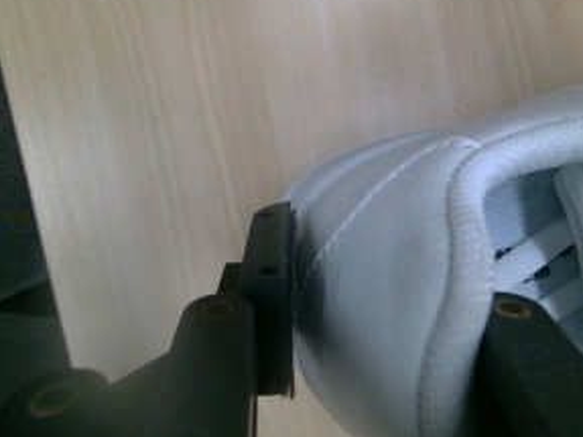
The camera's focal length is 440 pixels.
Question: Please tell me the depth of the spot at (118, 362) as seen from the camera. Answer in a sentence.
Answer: Along the camera's viewing axis, the spot at (118, 362) is 20.0 centimetres out.

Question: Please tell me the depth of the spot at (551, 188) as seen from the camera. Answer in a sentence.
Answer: Along the camera's viewing axis, the spot at (551, 188) is 12.8 centimetres out.

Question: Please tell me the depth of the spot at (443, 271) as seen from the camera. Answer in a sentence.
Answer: Along the camera's viewing axis, the spot at (443, 271) is 7.1 centimetres out.

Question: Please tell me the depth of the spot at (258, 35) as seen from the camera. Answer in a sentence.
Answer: Along the camera's viewing axis, the spot at (258, 35) is 19.1 centimetres out.

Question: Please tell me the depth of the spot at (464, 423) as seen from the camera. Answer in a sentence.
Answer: Along the camera's viewing axis, the spot at (464, 423) is 6.8 centimetres out.

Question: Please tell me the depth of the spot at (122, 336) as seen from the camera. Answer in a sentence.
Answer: Along the camera's viewing axis, the spot at (122, 336) is 20.0 centimetres out.

